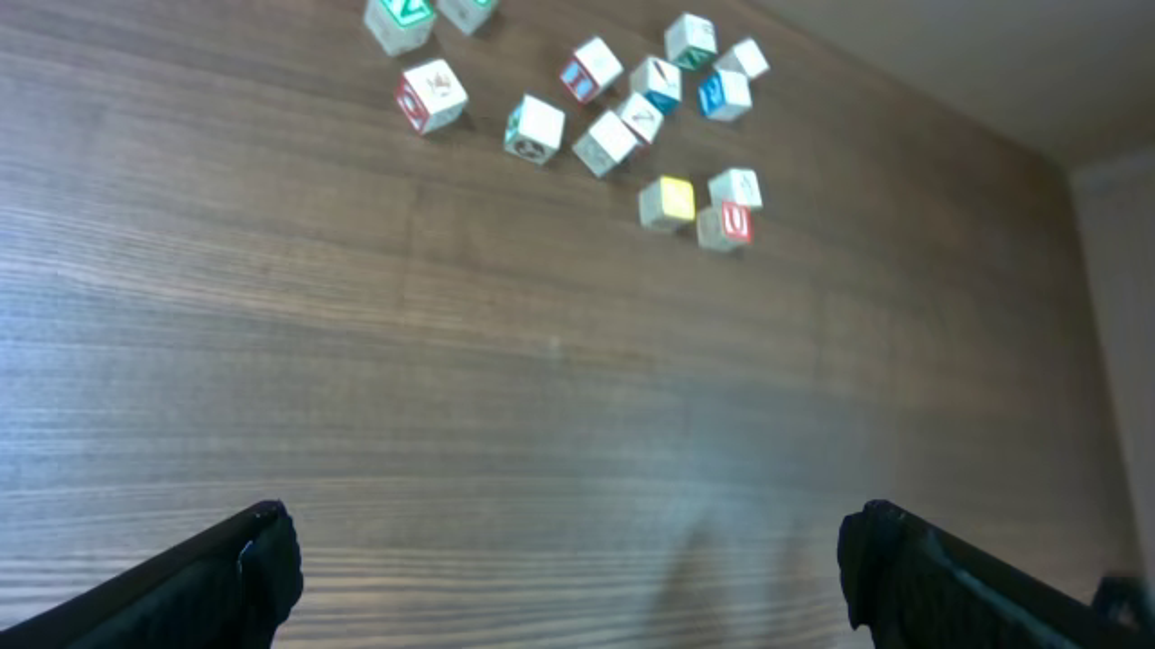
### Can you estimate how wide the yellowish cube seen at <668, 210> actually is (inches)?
1.6 inches.

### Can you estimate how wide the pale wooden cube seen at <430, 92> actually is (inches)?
1.5 inches.

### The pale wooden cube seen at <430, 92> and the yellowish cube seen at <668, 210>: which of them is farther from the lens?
The yellowish cube.

